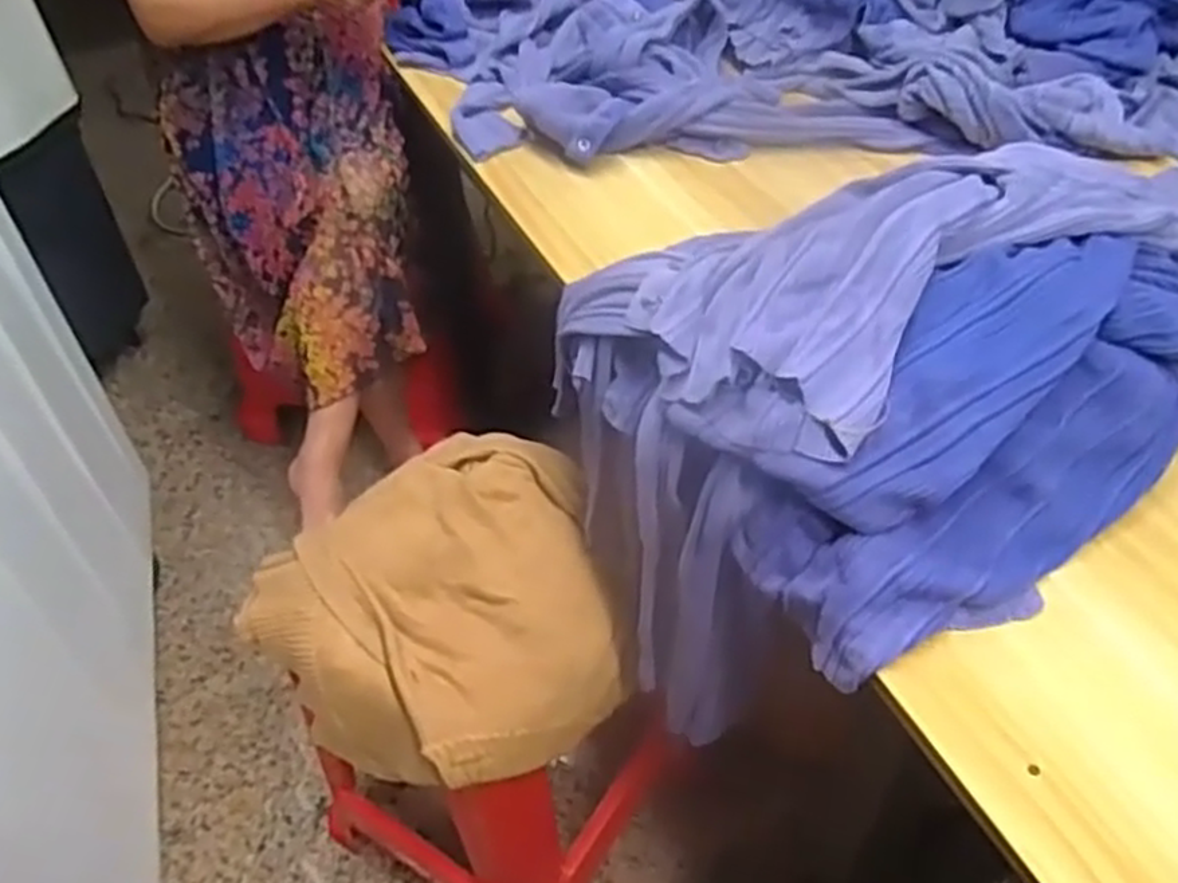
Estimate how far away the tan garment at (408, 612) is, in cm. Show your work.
Edges: (274, 662), (571, 461)
Physical span ≈ 34.4 cm
Span in pixels = √((571 − 274)² + (662 − 461)²) = 359 px
Focal length ≈ 970 px
Distance = focal length × physical span / span in pixels = 970 × 34.4 / 359 = 92.9 cm
